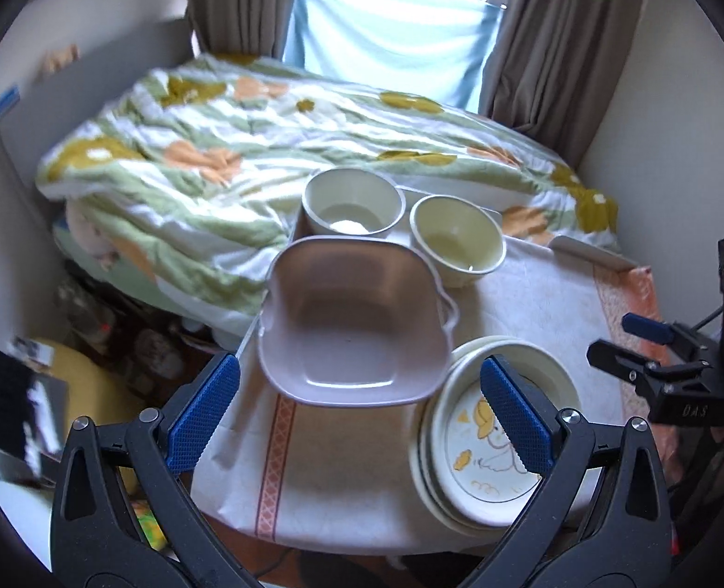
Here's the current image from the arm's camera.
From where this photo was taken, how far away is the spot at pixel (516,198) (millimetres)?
705 millimetres
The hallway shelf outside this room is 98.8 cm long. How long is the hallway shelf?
98.8 cm
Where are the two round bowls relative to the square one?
The two round bowls are just behind the square bowl.
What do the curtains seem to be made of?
They seem to be made of fabric.
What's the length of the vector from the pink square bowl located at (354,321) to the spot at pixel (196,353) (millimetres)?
890 millimetres
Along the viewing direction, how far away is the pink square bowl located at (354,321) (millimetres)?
286 millimetres
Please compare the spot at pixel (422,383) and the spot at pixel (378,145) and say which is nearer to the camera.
the spot at pixel (422,383)
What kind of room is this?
A bedroom
